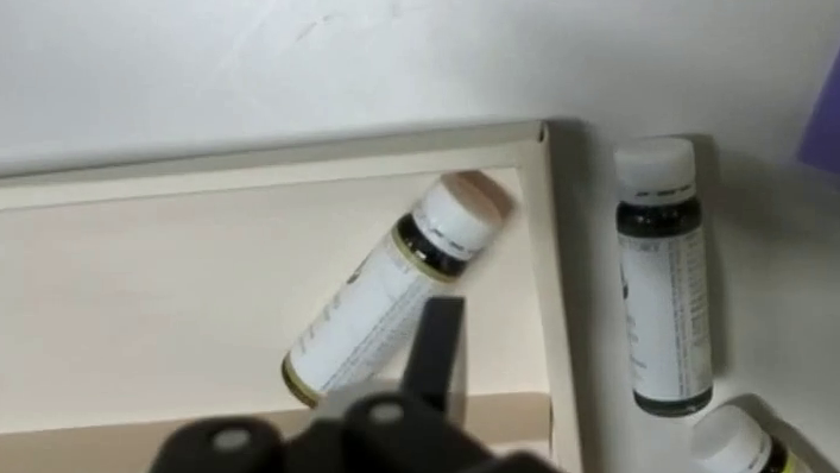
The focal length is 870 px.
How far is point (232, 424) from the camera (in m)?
0.109
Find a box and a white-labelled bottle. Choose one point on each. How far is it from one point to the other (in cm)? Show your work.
Box: pixel (556, 301), depth ≈ 24.1 cm
White-labelled bottle: pixel (371, 313), depth ≈ 24.3 cm
Offset in the image plane ≈ 5.2 cm
Depth offset = 24.3 - 24.1 = 0.2 cm
Total distance = sqrt(offset in the image plane^2 + depth offset^2) = sqrt(5.2^2 + 0.2^2) = 5.2 cm
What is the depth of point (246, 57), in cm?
24.5
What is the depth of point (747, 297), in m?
0.264
